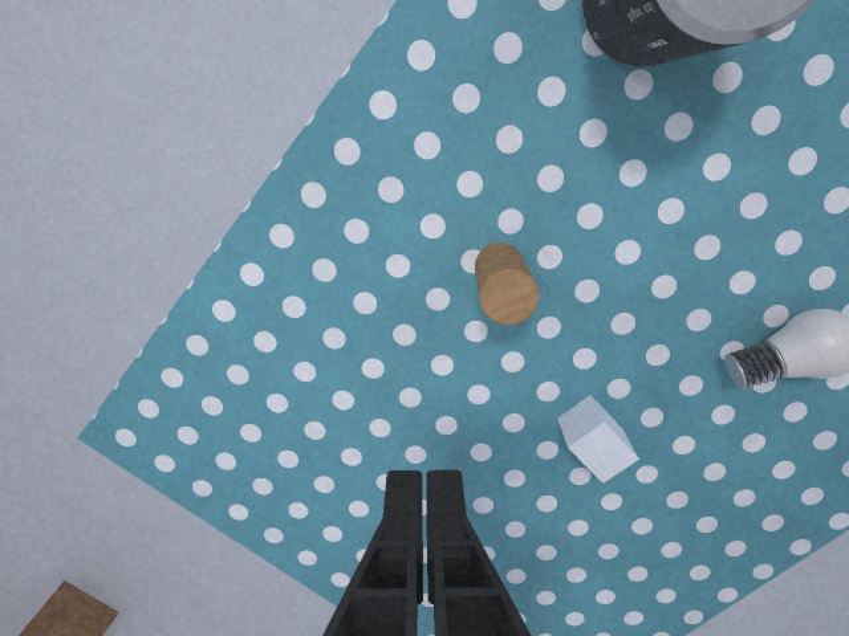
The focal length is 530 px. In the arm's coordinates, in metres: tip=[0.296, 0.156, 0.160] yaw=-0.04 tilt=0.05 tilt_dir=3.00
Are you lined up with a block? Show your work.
Block: pixel (597, 439)
Where the gripper would land: (439, 261)
Offset right in the image ≈ 0.108 m
Offset up in the image ≈ -0.111 m
Image right, in the arm's axes = (cos(yaw), sin(yaw)) = (cos(-0.04), sin(-0.04)) = (0.999, -0.040)
Image up, in the arm's axes = (-sin(yaw), cos(yaw)) = (0.040, 0.999)
Move = offset right · image right + offset up · image up = 0.108 · (0.999, -0.040) + (-0.111) · (0.040, 0.999) = (0.103, -0.115) m
New position = tip + move = (0.296, 0.156) + (0.103, -0.115) = (0.399, 0.041) m
Distance to move = √(0.103² + (-0.115)²) = 0.154 m
Lined up (within 0.02 m)? 0.154 ≥ 0.02, so no
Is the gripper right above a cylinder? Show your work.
Cylinder: pixel (506, 284)
Where the gripper would land: (439, 261)
Offset right in the image ≈ 0.037 m
Offset up in the image ≈ 0.005 m (as if seen from straight overhead; perspective puts the point's pixel below the landing spot)
Image right, in the arm's axes = (cos(yaw), sin(yaw)) = (cos(-0.04), sin(-0.04)) = (0.999, -0.040)
Image up, in the arm's axes = (-sin(yaw), cos(yaw)) = (0.040, 0.999)
Move = offset right · image right + offset up · image up = 0.037 · (0.999, -0.040) + 0.005 · (0.040, 0.999) = (0.037, 0.004) m
New position = tip + move = (0.296, 0.156) + (0.037, 0.004) = (0.333, 0.160) m
Distance to move = √(0.037² + 0.004²) = 0.037 m
Lined up (within 0.02 m)? 0.037 ≥ 0.02, so no
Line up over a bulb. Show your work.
Bulb: pixel (796, 351)
Where the gripper would land: (439, 261)
Offset right in the image ≈ 0.222 m
Offset up in the image ≈ -0.045 m
Image right, in the arm's axes = (cos(yaw), sin(yaw)) = (cos(-0.04), sin(-0.04)) = (0.999, -0.040)
Image up, in the arm's axes = (-sin(yaw), cos(yaw)) = (0.040, 0.999)
Move = offset right · image right + offset up · image up = 0.222 · (0.999, -0.040) + (-0.045) · (0.040, 0.999) = (0.220, -0.054) m
New position = tip + move = (0.296, 0.156) + (0.220, -0.054) = (0.516, 0.102) m
Distance to move = √(0.220² + (-0.054)²) = 0.227 m
Lined up before moving (within 0.02 m)? 0.227 ≥ 0.02, so no
